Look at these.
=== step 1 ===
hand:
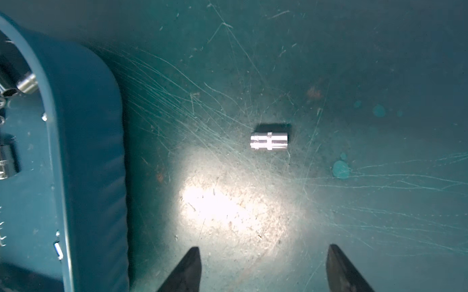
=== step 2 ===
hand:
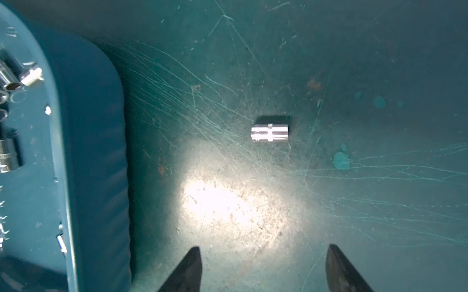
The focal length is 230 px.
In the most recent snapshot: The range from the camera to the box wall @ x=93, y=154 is 14.9 centimeters.
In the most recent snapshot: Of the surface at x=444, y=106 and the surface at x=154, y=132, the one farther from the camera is the surface at x=154, y=132.
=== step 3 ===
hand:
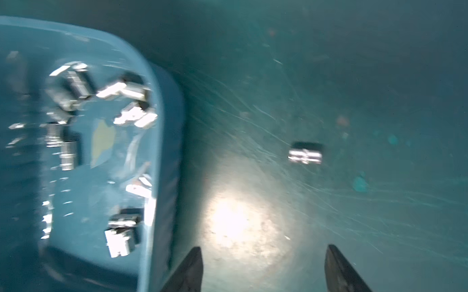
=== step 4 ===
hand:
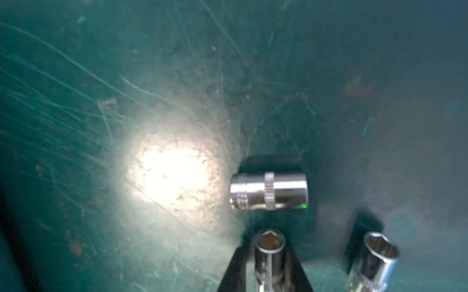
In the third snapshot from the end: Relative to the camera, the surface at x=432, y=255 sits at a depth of 15.4 centimeters.
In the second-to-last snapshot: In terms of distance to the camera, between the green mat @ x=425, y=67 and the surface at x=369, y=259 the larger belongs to the surface at x=369, y=259.
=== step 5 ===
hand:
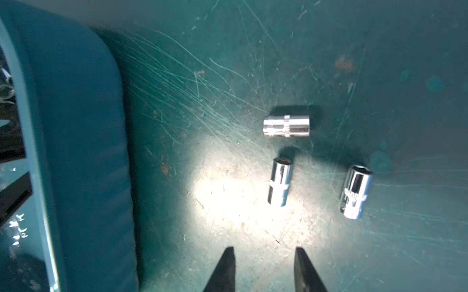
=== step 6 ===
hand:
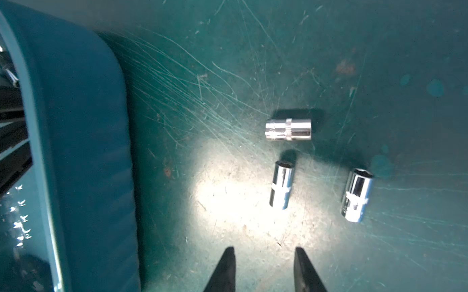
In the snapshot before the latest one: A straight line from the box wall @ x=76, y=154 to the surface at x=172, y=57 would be 7.4 centimeters long.
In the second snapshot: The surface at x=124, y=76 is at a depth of 18.3 centimeters.
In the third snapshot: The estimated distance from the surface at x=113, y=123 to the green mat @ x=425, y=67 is 28.1 centimeters.
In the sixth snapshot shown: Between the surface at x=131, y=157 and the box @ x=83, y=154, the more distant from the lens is the surface at x=131, y=157.
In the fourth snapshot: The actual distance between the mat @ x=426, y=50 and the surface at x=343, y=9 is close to 2.8 centimeters.
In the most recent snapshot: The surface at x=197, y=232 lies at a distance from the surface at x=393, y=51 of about 16.4 centimeters.
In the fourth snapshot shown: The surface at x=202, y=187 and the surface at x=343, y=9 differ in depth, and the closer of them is the surface at x=343, y=9.
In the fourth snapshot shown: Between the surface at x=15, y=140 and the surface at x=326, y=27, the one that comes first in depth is the surface at x=326, y=27.
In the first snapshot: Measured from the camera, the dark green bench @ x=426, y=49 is 13.0 centimeters away.
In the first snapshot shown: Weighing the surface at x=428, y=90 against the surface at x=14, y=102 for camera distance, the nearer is the surface at x=428, y=90.
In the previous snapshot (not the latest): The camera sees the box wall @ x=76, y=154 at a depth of 12.8 centimeters.
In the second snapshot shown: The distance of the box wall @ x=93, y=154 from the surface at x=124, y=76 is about 6.5 centimeters.
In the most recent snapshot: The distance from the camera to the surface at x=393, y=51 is 10.7 centimeters.
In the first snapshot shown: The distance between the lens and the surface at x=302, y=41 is 14.7 centimeters.
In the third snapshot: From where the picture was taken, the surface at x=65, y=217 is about 25.4 centimeters away.
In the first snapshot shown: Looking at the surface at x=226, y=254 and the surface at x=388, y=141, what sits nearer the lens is the surface at x=388, y=141.
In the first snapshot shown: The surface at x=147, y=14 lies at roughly 16.7 centimeters from the camera.
